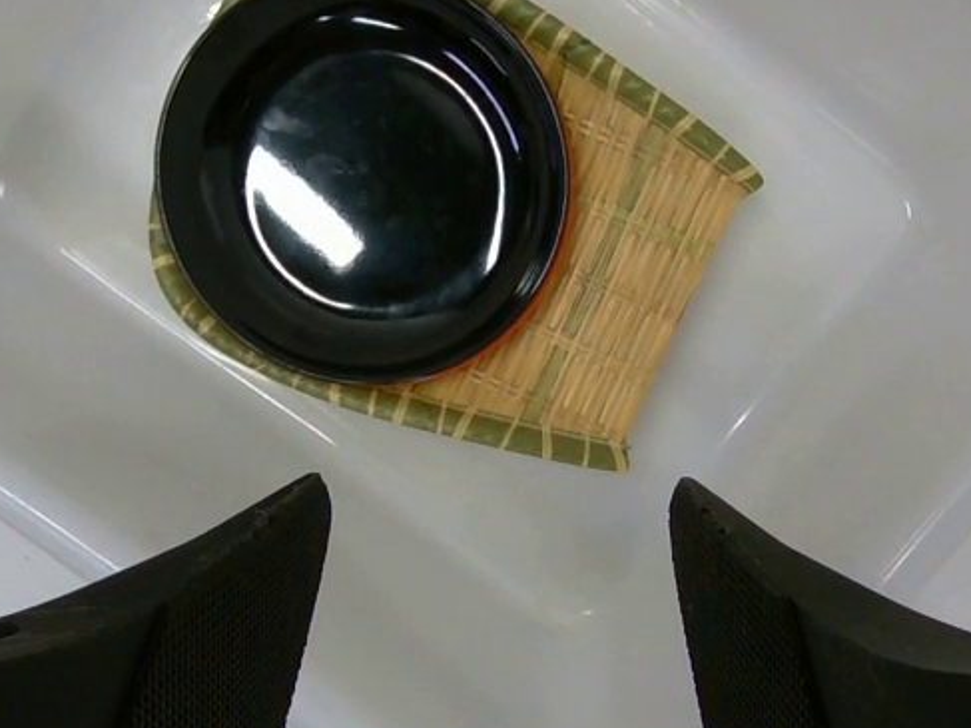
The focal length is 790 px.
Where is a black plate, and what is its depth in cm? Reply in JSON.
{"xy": [361, 154], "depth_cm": 29.3}
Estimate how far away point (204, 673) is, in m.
0.093
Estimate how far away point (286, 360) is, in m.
0.296
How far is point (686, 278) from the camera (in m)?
0.304
